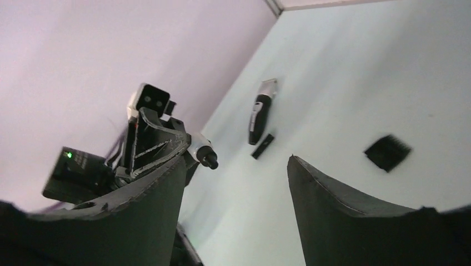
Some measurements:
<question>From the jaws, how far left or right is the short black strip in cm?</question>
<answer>My estimate is 5.6 centimeters right.</answer>
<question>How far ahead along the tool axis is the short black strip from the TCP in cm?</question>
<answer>23.6 centimeters from the fingertips.</answer>
